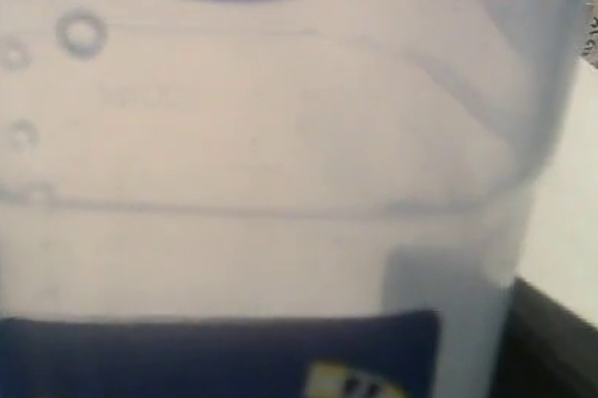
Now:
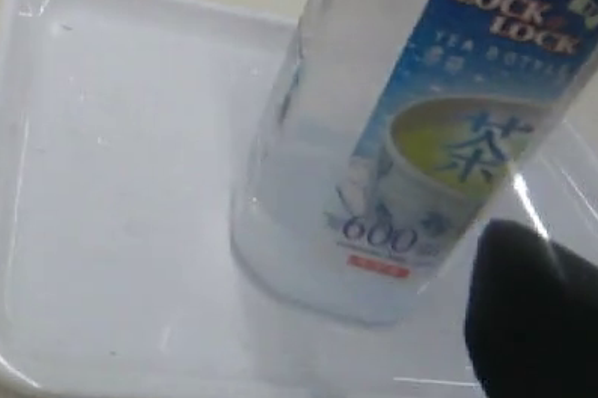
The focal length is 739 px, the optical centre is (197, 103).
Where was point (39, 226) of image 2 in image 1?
out of view
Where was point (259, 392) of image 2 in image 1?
out of view
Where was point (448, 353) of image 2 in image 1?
out of view
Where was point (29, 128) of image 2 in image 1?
out of view
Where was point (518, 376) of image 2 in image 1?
on the gripper
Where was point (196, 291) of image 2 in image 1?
out of view
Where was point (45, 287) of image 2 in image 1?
out of view
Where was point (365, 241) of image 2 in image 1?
out of view
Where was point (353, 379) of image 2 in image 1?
out of view
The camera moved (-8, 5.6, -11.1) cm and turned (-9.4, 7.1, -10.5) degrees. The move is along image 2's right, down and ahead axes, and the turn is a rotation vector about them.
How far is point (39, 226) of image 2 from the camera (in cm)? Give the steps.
Match in image 1: out of view, so can't triangulate
Depth by eye ≈ 20.1 cm
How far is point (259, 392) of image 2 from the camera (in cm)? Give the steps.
Match in image 1: out of view, so can't triangulate
Depth by eye ≈ 17.7 cm
